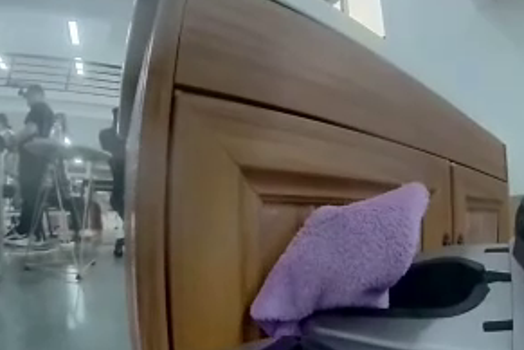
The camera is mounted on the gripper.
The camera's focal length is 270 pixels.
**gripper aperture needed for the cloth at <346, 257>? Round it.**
2 in.

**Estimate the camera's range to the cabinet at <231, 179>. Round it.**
5 in.

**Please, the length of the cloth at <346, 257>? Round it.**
3 in.

